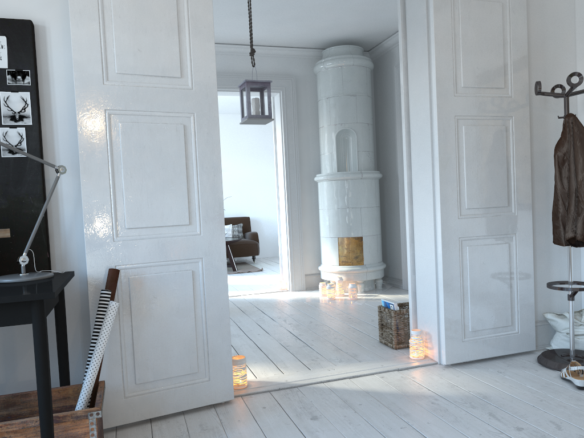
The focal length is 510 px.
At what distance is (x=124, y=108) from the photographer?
2.35 metres

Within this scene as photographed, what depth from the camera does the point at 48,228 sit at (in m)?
2.39

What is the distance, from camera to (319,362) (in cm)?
323

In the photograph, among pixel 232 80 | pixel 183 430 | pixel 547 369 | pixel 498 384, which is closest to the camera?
pixel 183 430

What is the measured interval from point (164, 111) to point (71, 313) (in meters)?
1.07

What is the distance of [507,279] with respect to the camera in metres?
3.11

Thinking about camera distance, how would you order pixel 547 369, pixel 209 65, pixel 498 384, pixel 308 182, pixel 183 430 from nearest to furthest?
pixel 183 430
pixel 209 65
pixel 498 384
pixel 547 369
pixel 308 182

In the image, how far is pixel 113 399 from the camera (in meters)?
2.35

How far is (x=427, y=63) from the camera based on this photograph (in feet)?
9.87

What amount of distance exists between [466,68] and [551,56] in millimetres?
736

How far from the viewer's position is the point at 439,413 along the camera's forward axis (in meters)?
2.37

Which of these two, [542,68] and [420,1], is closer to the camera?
[420,1]

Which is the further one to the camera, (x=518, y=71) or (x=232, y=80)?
(x=232, y=80)

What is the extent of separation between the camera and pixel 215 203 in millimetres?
2552

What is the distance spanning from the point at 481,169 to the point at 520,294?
825 millimetres

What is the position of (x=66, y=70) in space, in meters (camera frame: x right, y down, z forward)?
(-1.07, -0.75, 2.40)

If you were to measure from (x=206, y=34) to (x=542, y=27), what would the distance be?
2.19 meters

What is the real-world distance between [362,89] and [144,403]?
4205mm

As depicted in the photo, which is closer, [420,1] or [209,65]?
[209,65]

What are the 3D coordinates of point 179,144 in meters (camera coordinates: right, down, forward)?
(-0.55, -0.41, 2.47)

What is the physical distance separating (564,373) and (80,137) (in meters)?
2.73

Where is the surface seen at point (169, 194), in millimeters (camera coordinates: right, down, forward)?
(-592, -165, 2447)

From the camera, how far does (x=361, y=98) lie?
5563 mm
